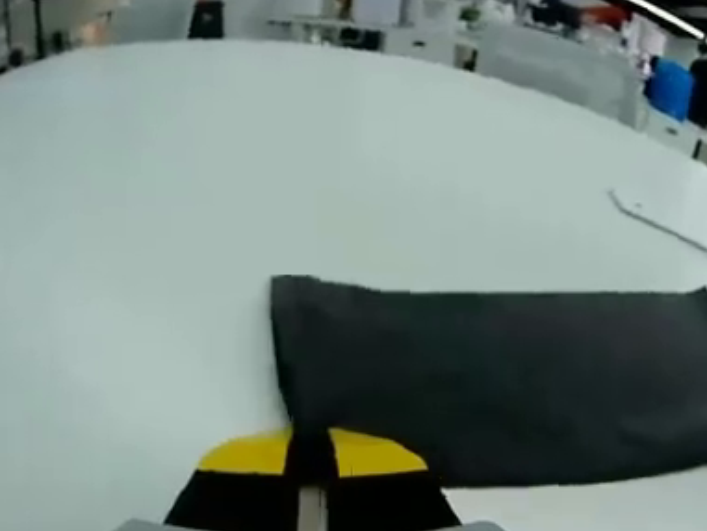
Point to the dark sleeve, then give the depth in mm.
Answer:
[310,368], 144 mm

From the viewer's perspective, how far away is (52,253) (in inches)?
7.08

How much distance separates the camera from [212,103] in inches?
16.67

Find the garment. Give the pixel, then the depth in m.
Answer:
(514, 383), 0.149 m

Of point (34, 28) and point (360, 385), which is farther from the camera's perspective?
point (34, 28)

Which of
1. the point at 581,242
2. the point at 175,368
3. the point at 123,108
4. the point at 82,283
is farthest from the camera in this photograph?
the point at 123,108

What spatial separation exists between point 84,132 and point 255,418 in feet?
1.262

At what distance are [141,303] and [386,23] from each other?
7.594ft

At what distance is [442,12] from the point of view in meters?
1.872

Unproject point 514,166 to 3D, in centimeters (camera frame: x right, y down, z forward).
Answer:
(16.2, -9.7, 36.0)

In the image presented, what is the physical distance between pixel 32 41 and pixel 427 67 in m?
5.438

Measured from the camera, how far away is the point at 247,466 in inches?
3.33

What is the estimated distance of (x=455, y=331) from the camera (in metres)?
0.169

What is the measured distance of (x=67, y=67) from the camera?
736mm

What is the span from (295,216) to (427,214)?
0.087 m

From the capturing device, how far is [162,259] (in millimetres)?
190

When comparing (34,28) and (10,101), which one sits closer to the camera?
(10,101)

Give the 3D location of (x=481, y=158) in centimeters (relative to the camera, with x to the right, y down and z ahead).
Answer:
(12.6, -10.2, 36.0)

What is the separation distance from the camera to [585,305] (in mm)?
196
